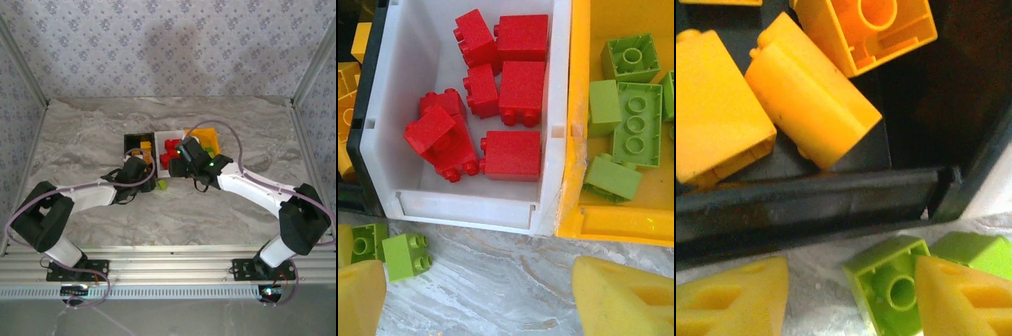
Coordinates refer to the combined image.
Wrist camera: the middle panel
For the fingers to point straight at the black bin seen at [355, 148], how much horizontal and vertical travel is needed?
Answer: Translate 0.074 meters to the left and 0.011 meters up.
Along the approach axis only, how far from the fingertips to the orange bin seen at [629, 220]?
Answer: 0.063 meters forward.
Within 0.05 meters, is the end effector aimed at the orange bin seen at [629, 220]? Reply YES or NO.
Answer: NO
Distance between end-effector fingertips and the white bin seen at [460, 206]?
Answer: The gap is 0.091 meters.
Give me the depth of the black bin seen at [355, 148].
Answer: Approximately 0.168 meters.
